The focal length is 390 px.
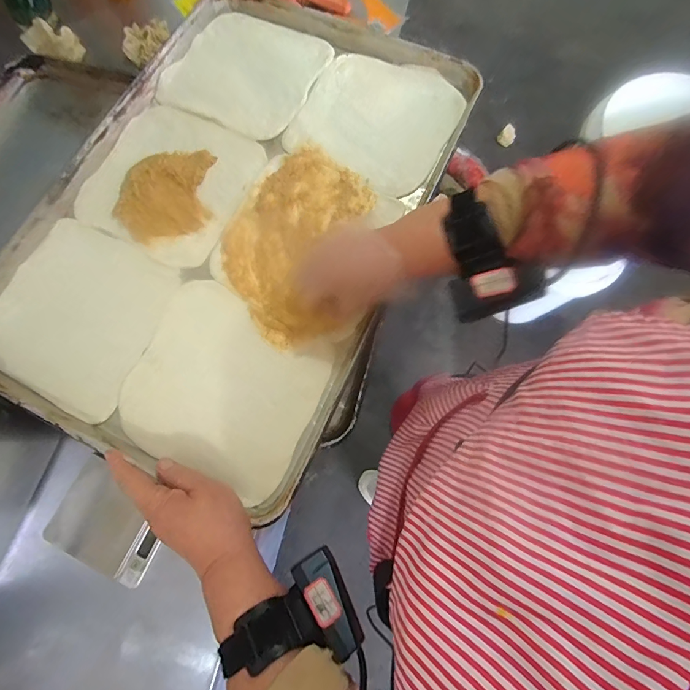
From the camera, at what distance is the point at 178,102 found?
0.485 m

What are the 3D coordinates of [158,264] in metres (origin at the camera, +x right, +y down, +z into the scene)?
(-0.214, -0.092, 0.431)

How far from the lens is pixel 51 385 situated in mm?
398

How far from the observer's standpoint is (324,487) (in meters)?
1.214

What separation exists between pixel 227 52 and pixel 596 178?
49.7 centimetres

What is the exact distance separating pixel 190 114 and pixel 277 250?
0.748ft

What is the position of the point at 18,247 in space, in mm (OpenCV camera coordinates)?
(-368, -110, 412)

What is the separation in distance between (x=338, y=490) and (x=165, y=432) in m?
0.918

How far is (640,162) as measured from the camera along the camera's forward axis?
10.28 inches

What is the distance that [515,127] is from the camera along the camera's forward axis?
1.603 m

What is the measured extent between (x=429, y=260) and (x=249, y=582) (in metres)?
0.289

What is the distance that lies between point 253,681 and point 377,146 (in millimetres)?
538

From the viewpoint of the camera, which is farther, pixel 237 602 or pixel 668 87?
pixel 668 87

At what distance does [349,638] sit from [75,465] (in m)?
0.390

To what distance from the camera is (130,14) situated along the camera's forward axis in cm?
67.0

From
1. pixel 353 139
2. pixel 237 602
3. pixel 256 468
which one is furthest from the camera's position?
pixel 353 139

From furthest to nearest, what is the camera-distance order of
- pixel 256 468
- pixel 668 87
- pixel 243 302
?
pixel 668 87 → pixel 243 302 → pixel 256 468

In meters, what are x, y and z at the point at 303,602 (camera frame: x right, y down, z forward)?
(-0.033, 0.198, 0.310)

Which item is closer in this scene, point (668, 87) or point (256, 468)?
point (256, 468)

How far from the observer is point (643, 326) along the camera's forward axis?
0.211 meters

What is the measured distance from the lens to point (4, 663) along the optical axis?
1.444ft

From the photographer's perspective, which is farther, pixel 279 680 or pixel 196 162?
pixel 196 162

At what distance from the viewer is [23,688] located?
1.416 ft
